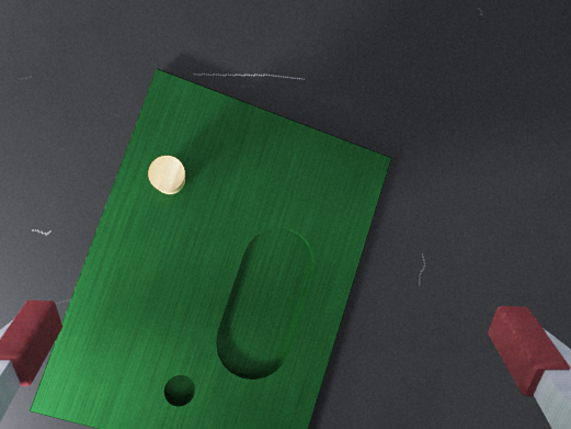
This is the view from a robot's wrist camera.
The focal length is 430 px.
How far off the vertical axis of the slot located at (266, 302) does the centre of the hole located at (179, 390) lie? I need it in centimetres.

4.4

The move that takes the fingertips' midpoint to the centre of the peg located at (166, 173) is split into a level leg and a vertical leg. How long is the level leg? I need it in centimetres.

4.6

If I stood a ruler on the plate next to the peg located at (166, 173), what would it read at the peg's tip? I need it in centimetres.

2.6

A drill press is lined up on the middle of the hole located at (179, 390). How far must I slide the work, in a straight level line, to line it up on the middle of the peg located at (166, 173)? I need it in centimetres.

7.7

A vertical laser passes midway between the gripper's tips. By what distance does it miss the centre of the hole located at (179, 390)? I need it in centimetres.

4.5

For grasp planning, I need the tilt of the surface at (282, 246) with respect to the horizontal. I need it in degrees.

0

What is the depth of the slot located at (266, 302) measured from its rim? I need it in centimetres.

0.5

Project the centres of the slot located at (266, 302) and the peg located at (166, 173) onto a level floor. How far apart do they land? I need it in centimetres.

5.9

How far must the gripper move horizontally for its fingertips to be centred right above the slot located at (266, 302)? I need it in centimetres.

1.2

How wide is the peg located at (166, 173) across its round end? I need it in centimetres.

1.1

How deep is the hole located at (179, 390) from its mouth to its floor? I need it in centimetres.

0.7

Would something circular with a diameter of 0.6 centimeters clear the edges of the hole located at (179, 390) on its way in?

Yes.

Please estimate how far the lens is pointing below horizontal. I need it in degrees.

77

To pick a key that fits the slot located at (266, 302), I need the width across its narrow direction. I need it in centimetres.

2.8

